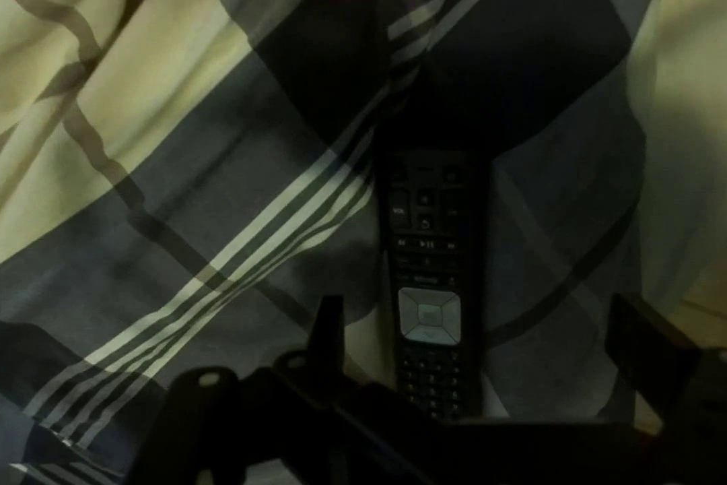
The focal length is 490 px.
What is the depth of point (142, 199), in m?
0.201
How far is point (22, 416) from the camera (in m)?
0.378
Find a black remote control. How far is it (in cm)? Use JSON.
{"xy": [432, 180], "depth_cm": 22.9}
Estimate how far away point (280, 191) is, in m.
0.210
